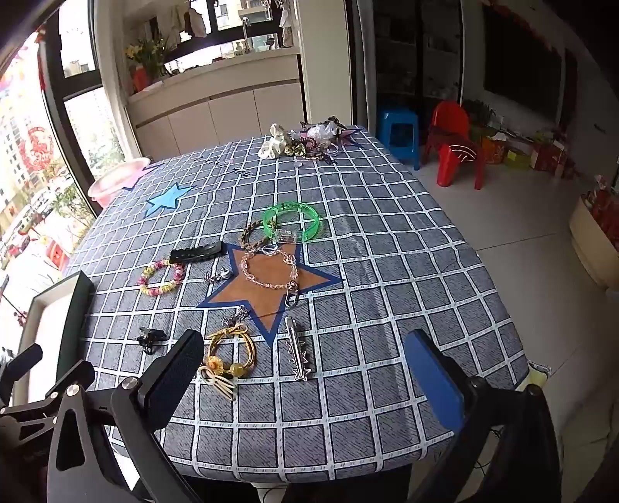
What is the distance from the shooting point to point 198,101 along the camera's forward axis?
109.5cm

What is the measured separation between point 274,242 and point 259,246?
0.068ft

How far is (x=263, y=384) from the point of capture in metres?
0.190

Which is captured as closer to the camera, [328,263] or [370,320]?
[370,320]

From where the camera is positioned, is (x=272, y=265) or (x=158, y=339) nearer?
(x=158, y=339)

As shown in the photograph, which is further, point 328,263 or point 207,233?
point 207,233

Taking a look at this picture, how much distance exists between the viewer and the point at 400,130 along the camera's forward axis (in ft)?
4.376

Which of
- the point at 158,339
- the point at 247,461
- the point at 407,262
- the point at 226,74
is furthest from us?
the point at 226,74

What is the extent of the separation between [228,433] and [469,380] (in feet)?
0.622

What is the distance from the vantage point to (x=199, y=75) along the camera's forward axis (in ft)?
3.160

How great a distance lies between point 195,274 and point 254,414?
18.6cm

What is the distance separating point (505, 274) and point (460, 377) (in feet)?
4.052

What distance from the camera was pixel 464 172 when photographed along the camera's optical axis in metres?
1.461

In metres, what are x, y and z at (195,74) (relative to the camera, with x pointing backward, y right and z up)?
(-0.951, -0.630, 1.111)

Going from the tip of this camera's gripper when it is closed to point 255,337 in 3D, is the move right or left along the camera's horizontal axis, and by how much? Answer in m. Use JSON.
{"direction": "left", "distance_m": 0.047}

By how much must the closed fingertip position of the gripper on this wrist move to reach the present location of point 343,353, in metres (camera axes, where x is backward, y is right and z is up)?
(-0.074, 0.035, -0.044)

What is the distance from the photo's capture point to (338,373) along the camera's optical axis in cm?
19.1

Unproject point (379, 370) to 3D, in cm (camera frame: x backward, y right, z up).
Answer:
(-18.9, 6.7, -9.4)

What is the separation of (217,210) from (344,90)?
3.960 feet

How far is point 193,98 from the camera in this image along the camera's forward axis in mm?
1068

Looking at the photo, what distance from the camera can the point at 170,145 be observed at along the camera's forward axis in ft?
4.123

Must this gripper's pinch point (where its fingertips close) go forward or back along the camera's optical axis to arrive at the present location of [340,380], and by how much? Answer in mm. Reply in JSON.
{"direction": "forward", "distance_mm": 58}

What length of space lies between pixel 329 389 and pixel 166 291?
0.742 feet

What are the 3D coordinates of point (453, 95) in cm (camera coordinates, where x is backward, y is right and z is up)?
(-131.2, 125.6, 141.5)

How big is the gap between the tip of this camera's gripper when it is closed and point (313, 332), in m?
0.095

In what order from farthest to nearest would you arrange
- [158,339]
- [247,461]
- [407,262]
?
[407,262], [158,339], [247,461]

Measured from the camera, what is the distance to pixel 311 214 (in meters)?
0.330
